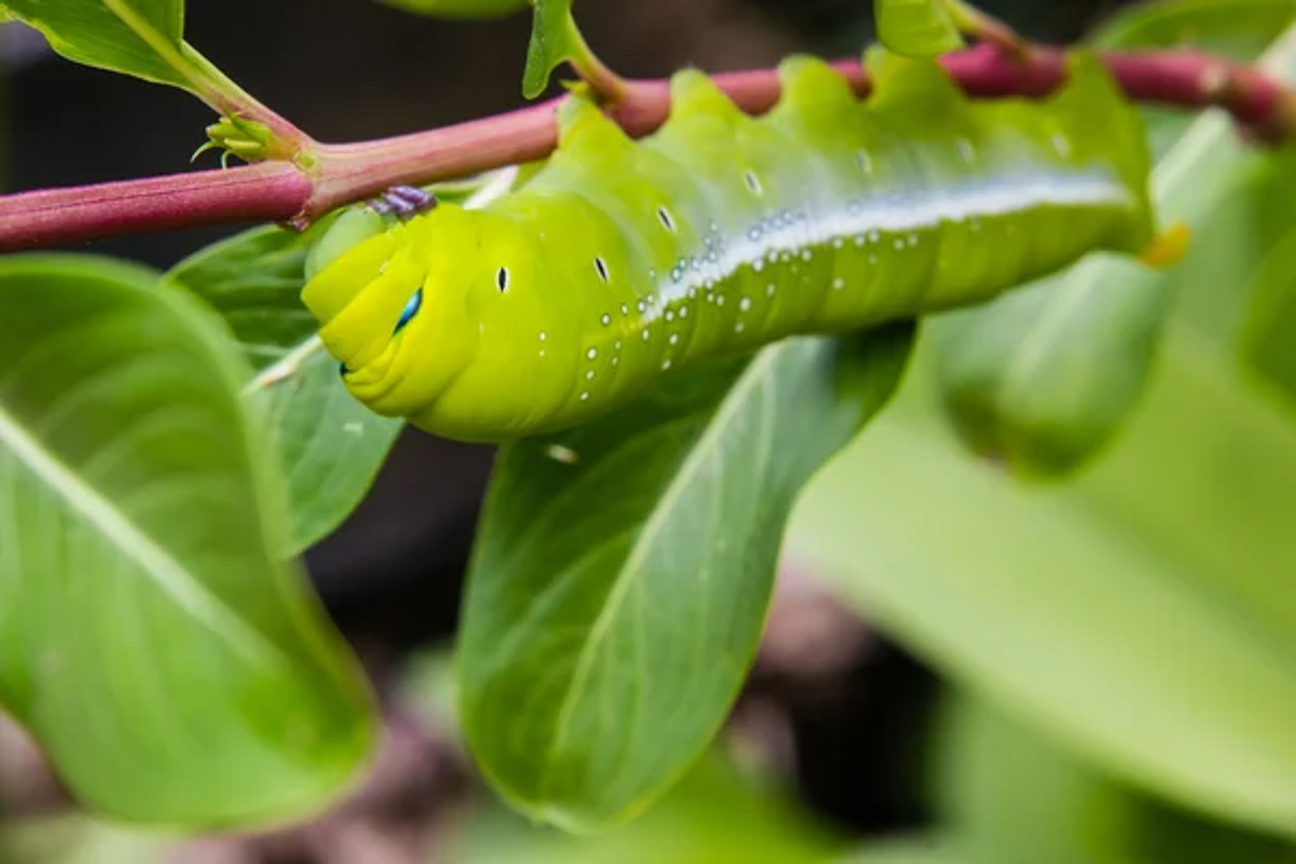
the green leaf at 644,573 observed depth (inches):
7.0
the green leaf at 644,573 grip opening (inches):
1.0
